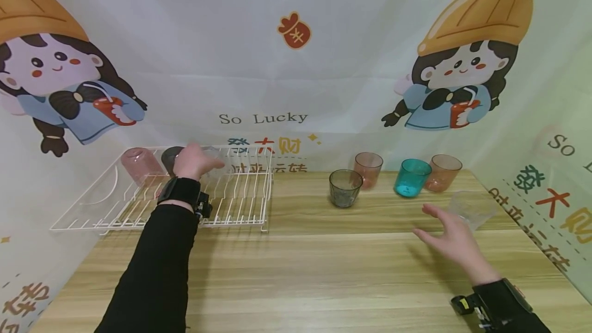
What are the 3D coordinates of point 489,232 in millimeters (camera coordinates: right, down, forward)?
(419, 167, 539)

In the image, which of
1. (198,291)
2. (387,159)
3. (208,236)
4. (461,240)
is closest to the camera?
(461,240)

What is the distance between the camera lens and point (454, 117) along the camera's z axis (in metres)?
0.602

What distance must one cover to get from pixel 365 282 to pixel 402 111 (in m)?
0.432

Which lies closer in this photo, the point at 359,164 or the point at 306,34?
the point at 306,34

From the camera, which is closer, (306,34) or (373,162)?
(306,34)

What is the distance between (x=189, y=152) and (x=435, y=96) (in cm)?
56.7

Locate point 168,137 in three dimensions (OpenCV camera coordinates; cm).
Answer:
(-36.9, -8.4, 65.7)

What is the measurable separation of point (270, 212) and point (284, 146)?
0.204 m

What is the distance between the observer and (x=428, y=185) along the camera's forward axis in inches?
27.87

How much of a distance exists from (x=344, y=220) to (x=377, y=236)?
0.085 metres

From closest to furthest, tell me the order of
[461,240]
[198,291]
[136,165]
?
[461,240], [198,291], [136,165]

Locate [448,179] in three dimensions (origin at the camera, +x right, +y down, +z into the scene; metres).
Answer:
(0.393, 0.041, 0.647)

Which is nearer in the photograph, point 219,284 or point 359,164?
point 219,284

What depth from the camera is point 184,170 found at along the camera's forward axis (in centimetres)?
43.0

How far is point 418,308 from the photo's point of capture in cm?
43.2

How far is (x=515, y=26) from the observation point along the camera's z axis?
0.456 meters

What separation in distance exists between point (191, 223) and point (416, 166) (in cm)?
54.9

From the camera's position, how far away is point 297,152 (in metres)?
0.688

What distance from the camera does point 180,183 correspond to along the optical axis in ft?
1.328

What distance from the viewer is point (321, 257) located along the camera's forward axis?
51.1 centimetres

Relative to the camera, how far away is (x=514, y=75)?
20.83 inches

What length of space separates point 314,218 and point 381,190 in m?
0.219
